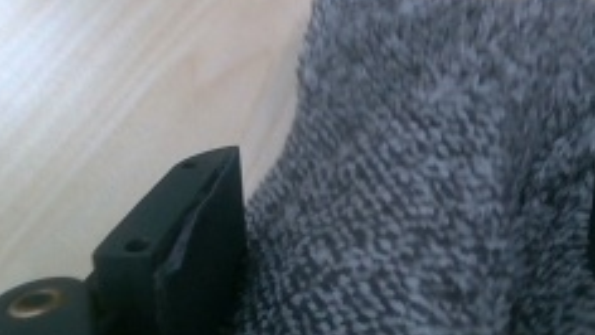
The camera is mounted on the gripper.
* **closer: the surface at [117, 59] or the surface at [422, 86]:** The surface at [422, 86]
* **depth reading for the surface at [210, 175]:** 88 mm
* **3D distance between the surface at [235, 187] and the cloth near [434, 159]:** 34 mm
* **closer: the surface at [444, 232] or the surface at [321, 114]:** The surface at [444, 232]
